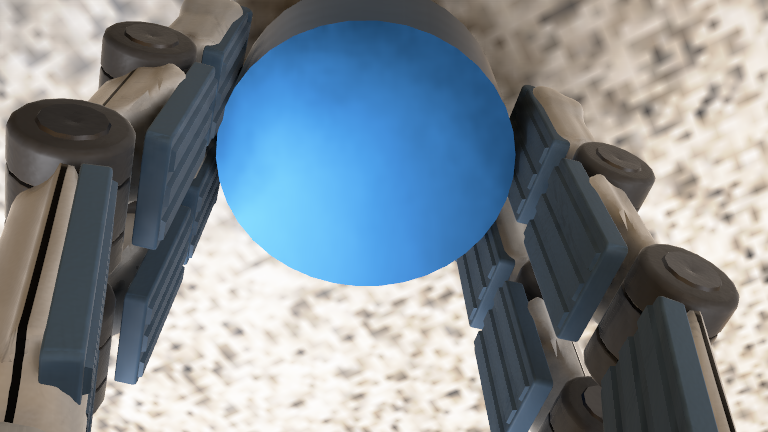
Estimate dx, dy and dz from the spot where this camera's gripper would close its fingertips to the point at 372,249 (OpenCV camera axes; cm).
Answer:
(0.2, 1.3, 0.9)

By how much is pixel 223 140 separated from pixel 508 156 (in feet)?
0.186

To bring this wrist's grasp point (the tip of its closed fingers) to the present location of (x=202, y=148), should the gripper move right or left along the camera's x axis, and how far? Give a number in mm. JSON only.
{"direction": "left", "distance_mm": 26}

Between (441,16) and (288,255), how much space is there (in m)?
0.060

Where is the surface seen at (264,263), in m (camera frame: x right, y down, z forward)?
(-0.033, 0.013, 0.200)

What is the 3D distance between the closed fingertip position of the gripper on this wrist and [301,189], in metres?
0.012

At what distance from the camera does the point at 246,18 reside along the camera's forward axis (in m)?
0.144

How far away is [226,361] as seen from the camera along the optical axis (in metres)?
0.219

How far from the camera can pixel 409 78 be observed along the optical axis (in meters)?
0.137

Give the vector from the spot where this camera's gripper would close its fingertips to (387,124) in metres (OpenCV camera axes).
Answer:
(0.005, -0.012, -0.007)

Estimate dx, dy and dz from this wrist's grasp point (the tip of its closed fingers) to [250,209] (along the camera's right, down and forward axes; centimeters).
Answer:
(-2.3, 0.5, 0.3)

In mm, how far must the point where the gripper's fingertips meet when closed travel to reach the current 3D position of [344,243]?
15

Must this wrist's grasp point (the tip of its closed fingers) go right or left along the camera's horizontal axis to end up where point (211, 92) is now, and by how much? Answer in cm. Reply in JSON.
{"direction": "left", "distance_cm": 2.3}

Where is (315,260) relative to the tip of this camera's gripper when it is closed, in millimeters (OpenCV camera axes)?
(-10, 16, 10)

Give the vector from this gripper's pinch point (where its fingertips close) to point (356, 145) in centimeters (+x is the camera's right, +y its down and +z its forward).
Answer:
(-0.1, -0.8, -0.4)

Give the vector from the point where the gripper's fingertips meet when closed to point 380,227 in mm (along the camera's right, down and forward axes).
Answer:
(4, 9, 6)

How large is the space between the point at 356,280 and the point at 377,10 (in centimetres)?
5.9

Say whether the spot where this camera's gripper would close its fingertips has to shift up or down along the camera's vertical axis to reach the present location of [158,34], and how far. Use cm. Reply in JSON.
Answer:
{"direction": "up", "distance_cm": 2.4}

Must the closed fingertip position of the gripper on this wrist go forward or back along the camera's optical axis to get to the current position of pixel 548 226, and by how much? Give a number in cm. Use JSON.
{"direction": "back", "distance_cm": 2.3}

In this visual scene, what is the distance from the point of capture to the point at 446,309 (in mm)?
210
